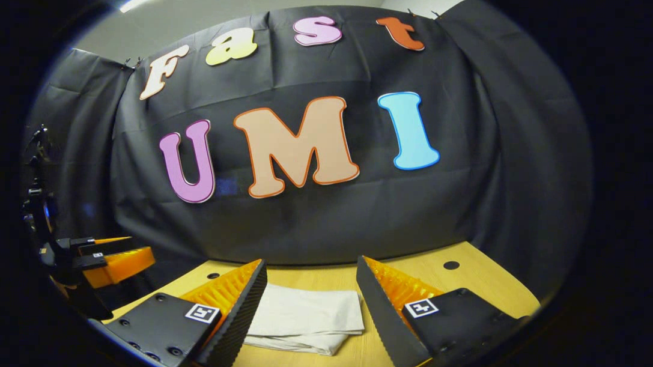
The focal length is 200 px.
range the surface at (443, 206) to the surface at (247, 215):
67.2 centimetres
the surface at (385, 151) farther than the surface at (325, 297) by:
14.2 centimetres
sensor-to-surface at (434, 118) distance:
58.0 centimetres
depth of the surface at (443, 206):
57.3 centimetres
the surface at (350, 203) → the surface at (325, 297) length:
33.1 centimetres
the surface at (439, 214) depth from viewpoint:
58.0 centimetres
